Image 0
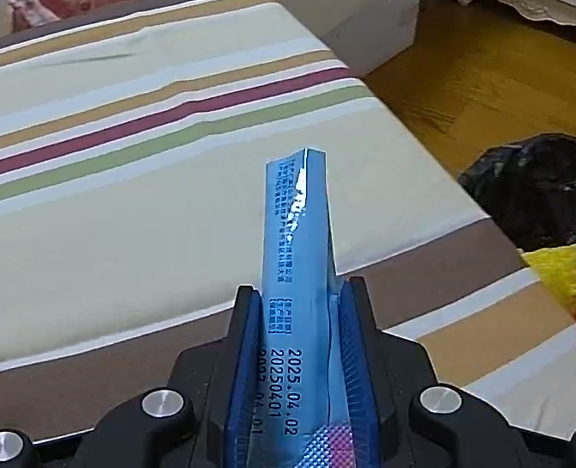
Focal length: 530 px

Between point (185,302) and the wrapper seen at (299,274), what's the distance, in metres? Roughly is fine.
About 0.09m.
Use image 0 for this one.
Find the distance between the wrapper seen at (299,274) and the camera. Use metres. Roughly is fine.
About 0.12m.
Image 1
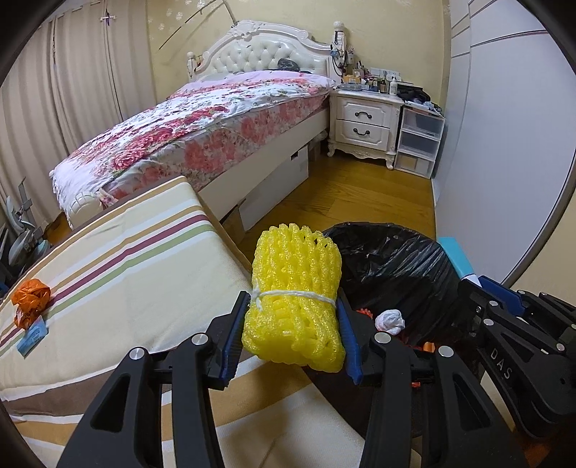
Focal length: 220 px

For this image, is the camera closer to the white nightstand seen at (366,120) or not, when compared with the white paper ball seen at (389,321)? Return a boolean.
False
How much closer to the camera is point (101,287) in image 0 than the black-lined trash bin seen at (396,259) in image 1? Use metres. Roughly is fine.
0.09m.
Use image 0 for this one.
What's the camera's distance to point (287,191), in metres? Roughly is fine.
About 0.13m.
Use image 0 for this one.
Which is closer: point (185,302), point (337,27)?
Point (185,302).
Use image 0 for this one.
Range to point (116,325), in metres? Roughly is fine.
About 0.19m.
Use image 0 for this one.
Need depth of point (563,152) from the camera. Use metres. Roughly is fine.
About 0.36m.
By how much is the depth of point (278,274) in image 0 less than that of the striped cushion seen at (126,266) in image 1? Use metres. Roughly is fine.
0.05m.
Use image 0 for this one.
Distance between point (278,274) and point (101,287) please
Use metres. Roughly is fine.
About 0.10m.
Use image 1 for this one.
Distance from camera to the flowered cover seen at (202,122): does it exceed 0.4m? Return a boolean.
True
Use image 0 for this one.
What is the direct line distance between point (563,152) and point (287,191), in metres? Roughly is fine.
About 0.31m.
